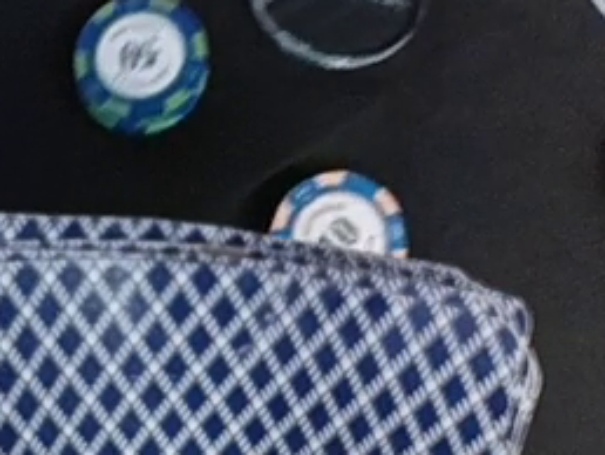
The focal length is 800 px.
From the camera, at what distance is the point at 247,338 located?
0.068 metres

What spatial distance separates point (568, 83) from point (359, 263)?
21.9cm

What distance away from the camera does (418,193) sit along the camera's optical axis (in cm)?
25.5

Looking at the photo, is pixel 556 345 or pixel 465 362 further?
pixel 556 345

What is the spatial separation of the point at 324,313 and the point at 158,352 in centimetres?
1.5

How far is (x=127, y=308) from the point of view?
0.065 metres

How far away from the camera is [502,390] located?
2.88 inches

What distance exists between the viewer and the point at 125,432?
67mm

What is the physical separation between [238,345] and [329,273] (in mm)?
10

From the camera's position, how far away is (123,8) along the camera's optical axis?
9.23 inches

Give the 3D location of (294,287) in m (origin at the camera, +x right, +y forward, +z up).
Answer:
(-0.001, 0.068, -0.005)

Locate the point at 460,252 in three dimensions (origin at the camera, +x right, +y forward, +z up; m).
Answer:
(0.051, 0.253, -0.008)

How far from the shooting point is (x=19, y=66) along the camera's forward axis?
247mm

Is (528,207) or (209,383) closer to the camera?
(209,383)

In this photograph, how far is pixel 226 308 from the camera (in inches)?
2.66

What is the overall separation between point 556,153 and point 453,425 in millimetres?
206

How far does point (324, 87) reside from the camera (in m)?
0.256

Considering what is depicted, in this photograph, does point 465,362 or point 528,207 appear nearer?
point 465,362

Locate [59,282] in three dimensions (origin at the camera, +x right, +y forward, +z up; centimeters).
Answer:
(-2.0, 6.4, -0.5)

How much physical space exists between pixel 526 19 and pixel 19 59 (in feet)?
0.569

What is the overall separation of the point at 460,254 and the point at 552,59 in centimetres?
7.6
